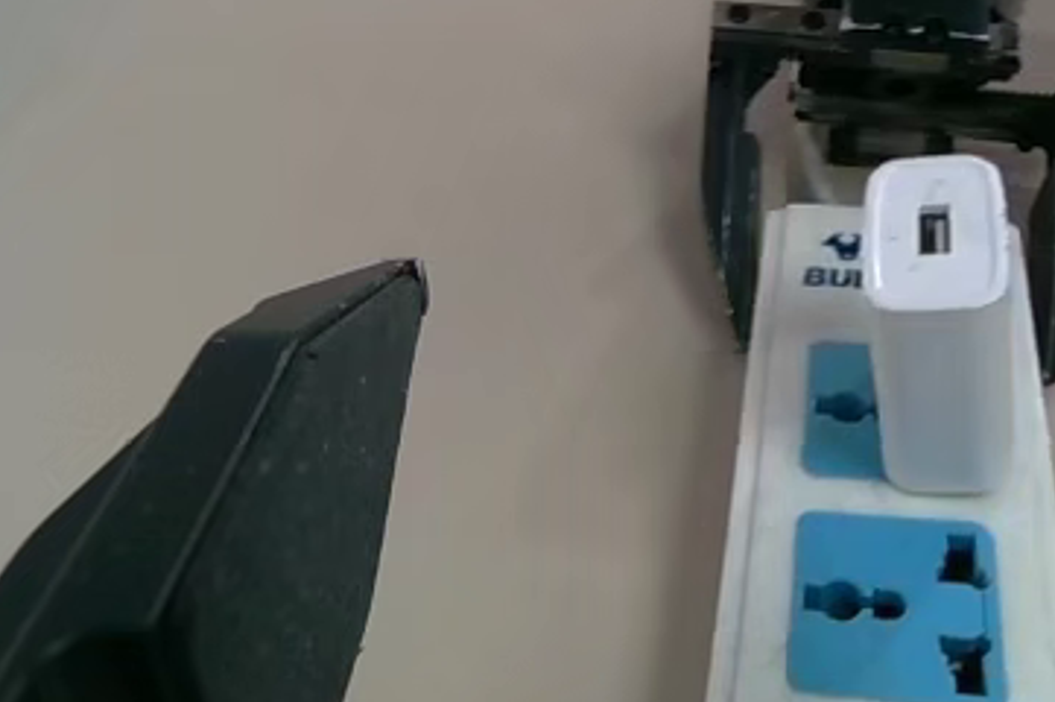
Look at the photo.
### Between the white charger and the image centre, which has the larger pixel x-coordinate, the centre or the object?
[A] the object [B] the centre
A

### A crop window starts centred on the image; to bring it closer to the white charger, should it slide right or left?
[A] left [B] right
B

